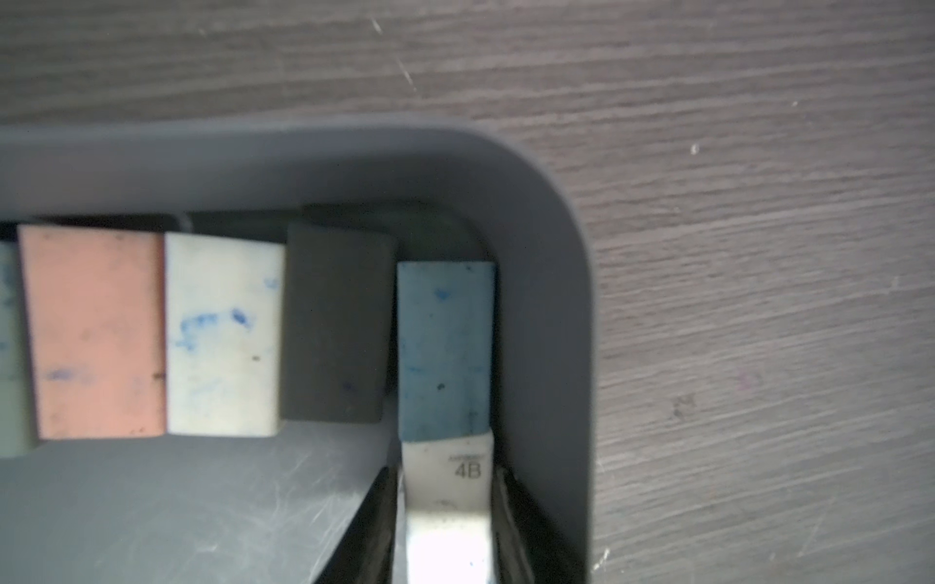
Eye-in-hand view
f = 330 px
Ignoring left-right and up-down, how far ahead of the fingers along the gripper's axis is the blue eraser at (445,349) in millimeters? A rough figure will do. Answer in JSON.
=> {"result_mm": 10}
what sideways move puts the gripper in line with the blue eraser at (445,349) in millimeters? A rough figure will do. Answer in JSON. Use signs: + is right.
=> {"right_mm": -3}
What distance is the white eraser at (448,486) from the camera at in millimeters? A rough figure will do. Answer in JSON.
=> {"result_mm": 88}
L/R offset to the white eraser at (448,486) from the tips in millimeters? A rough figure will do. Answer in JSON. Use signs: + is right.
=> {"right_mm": -2}
